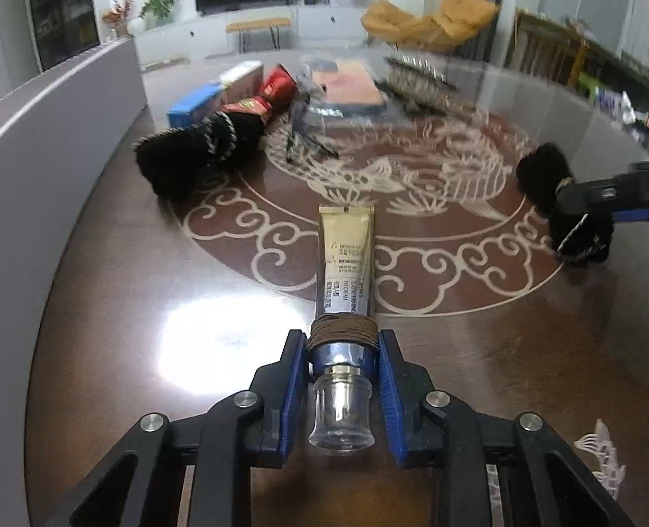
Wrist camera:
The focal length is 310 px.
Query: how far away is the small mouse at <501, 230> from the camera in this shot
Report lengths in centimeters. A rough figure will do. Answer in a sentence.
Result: This image doesn't seem to have a small mouse in it.
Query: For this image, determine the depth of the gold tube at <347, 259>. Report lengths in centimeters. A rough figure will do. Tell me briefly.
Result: Maybe 15 centimeters.
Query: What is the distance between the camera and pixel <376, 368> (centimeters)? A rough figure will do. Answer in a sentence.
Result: It's about 11 centimeters away.
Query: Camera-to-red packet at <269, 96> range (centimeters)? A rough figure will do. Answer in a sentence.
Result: That's 26 centimeters.
